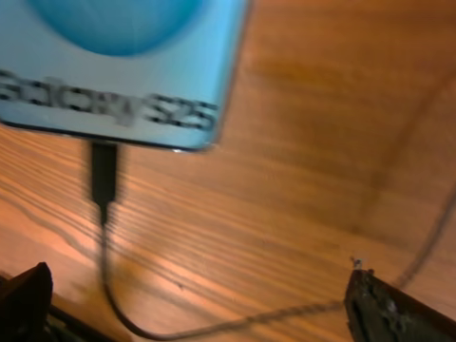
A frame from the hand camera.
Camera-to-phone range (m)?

0.081

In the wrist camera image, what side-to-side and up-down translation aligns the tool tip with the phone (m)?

left by 0.027 and up by 0.061

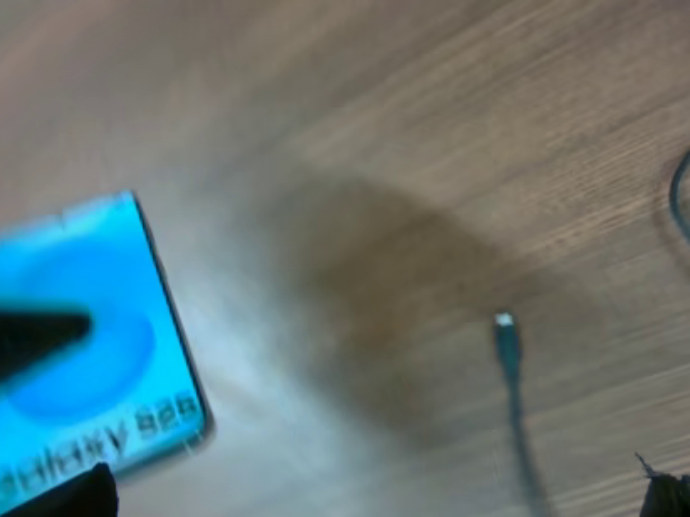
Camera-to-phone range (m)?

0.184

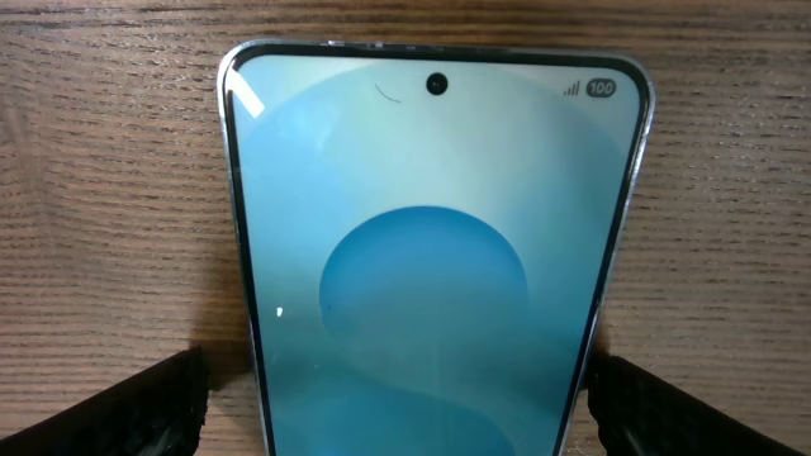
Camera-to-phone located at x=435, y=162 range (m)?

0.075

